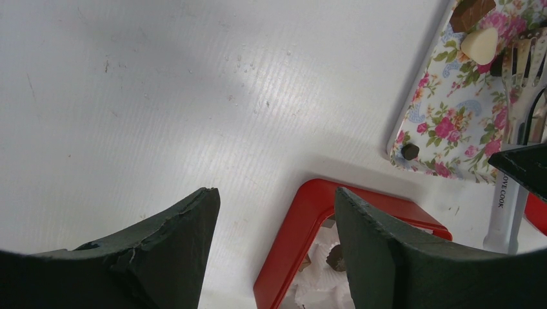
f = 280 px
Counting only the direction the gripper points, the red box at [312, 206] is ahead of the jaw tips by 58 mm.
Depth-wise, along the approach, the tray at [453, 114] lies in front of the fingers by 158 mm.
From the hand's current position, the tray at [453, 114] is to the right.
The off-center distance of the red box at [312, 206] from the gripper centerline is 36 mm to the right.
